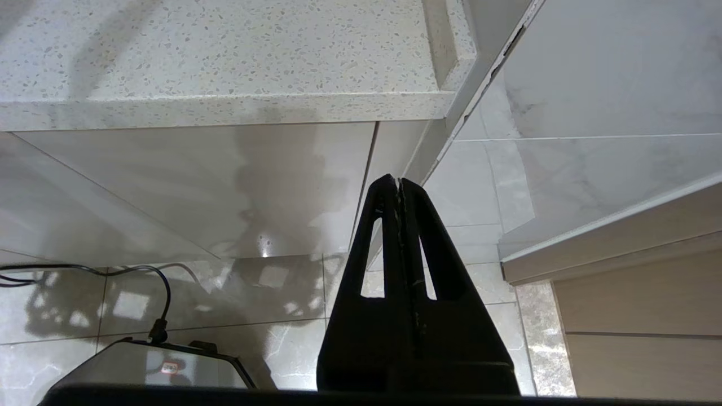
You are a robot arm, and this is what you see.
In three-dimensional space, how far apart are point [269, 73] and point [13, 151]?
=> 12.4 inches
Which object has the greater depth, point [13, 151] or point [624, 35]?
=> point [13, 151]
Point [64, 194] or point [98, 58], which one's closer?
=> point [98, 58]
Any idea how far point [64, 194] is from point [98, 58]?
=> 13.3 inches
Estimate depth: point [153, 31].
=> 11.1 inches
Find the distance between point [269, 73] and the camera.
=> 10.8 inches
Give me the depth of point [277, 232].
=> 30.6 inches
